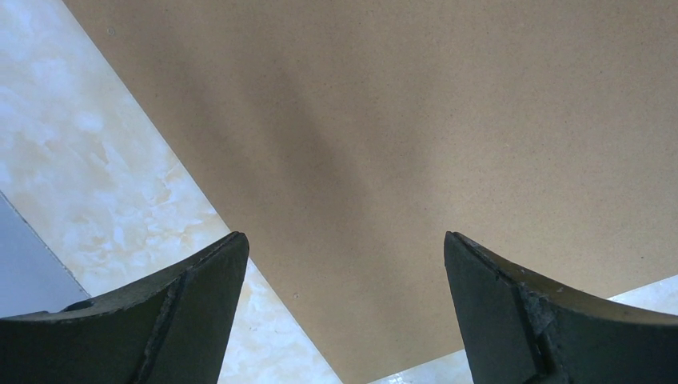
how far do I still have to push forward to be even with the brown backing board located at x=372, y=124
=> The remaining forward travel before the fingers are even with the brown backing board located at x=372, y=124 is 8 cm.
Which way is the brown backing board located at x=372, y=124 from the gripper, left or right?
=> To reach the brown backing board located at x=372, y=124, the hand has to go right.
